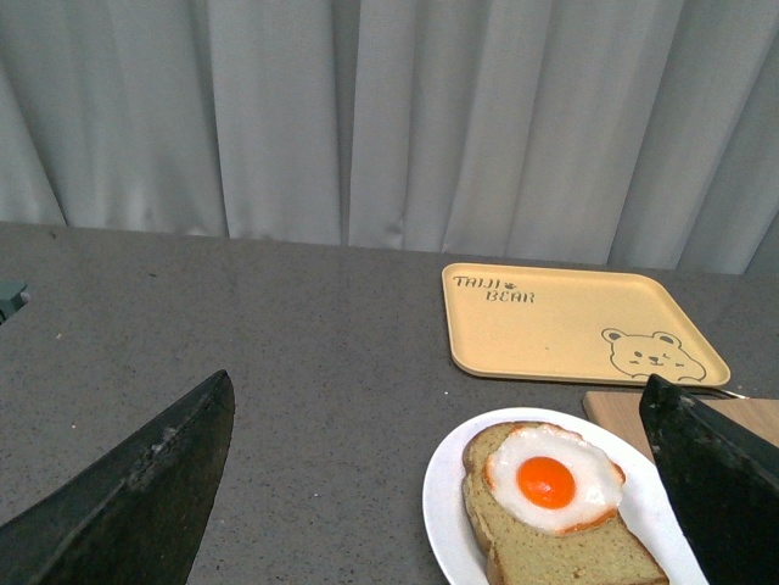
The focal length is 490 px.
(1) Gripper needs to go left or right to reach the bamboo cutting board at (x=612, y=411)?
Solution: Right.
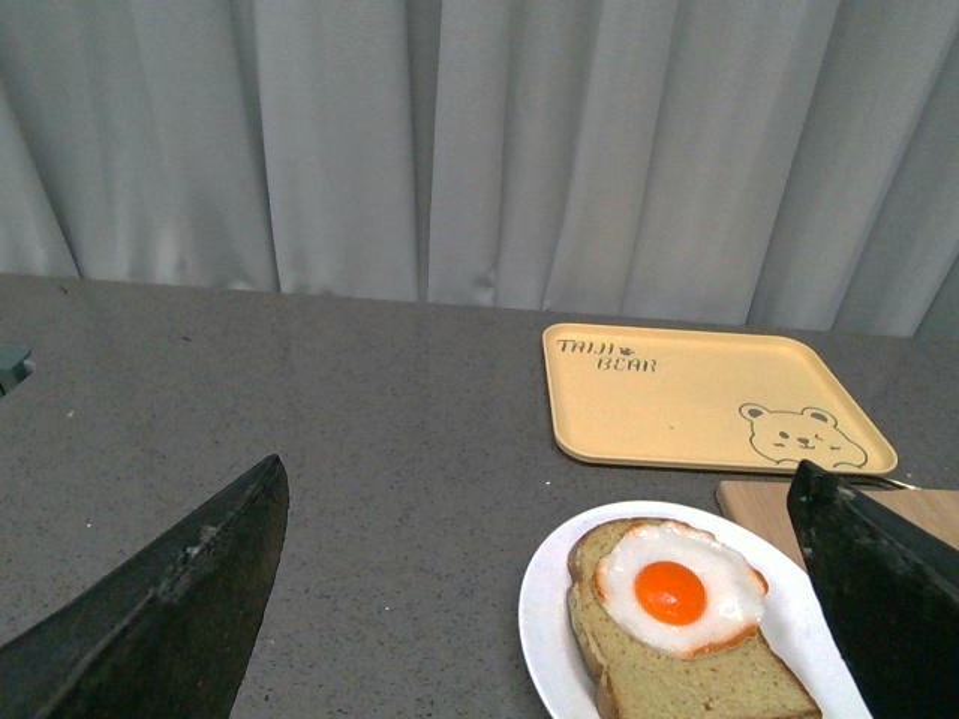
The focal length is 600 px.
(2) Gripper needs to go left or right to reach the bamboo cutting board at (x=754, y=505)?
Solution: Right.
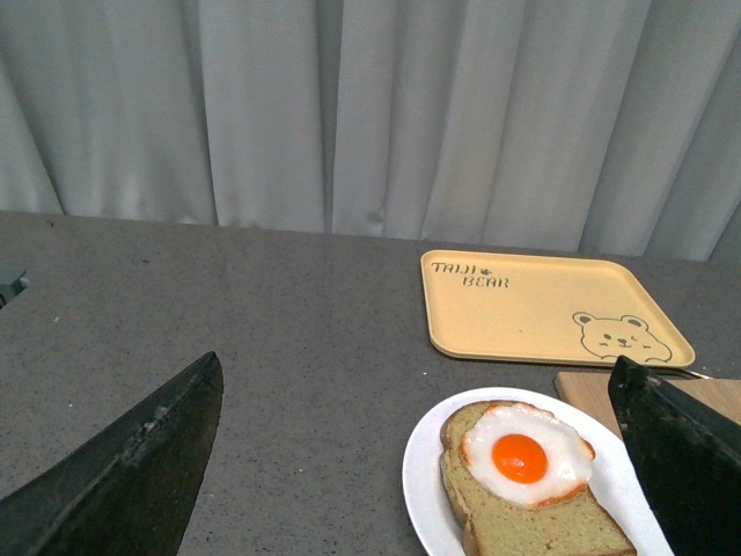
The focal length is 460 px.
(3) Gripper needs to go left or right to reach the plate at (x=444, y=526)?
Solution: Right.
